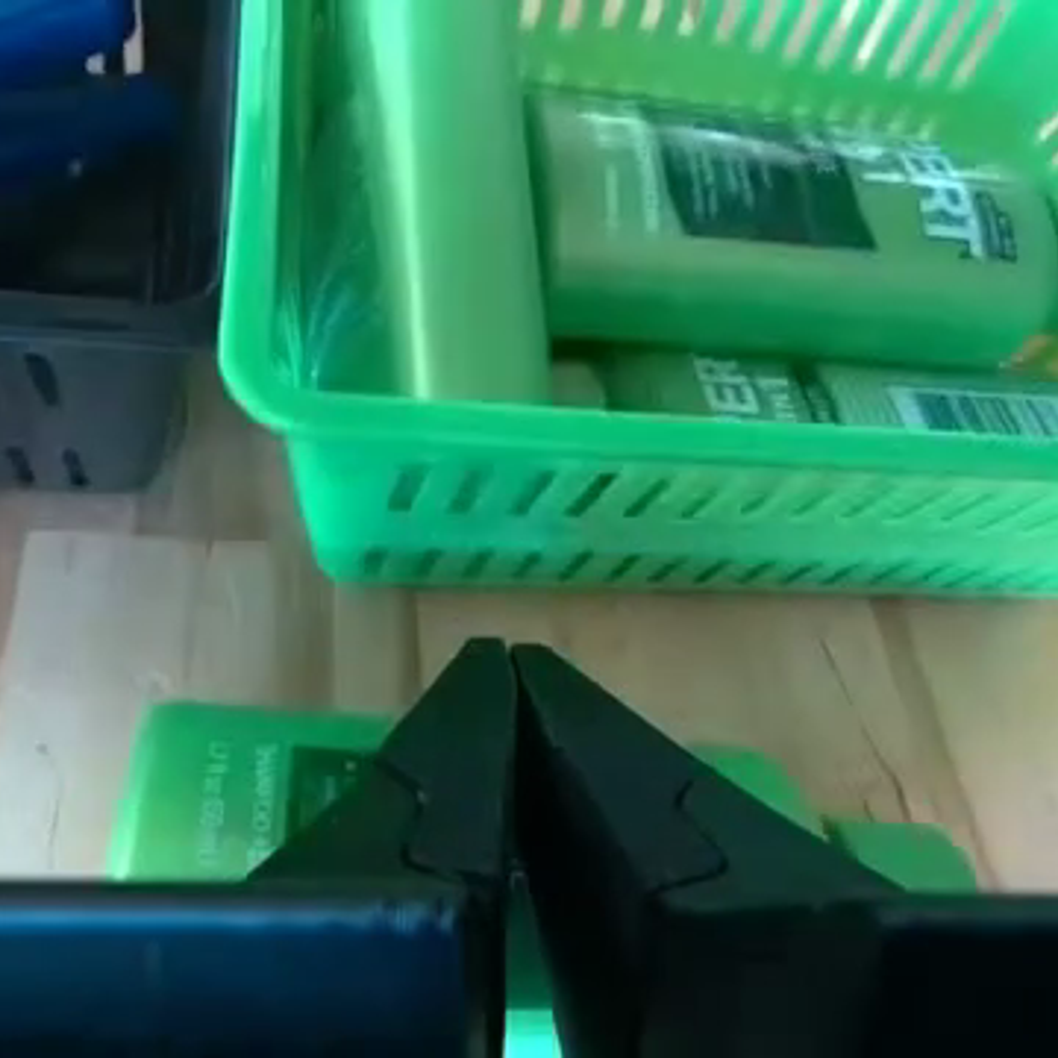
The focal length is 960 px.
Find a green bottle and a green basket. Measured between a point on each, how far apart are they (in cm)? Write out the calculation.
Green bottle: pixel (747, 233), depth ≈ 12.9 cm
Green basket: pixel (459, 495), depth ≈ 10.6 cm
Difference across the image ≈ 5.5 cm
Depth difference = 12.9 - 10.6 = 2.3 cm
Total distance = sqrt(difference across the image^2 + depth difference^2) = sqrt(5.5^2 + 2.3^2) = 6.0 cm
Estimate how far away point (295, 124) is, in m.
0.114
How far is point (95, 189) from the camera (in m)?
0.163
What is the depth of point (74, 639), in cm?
13.2
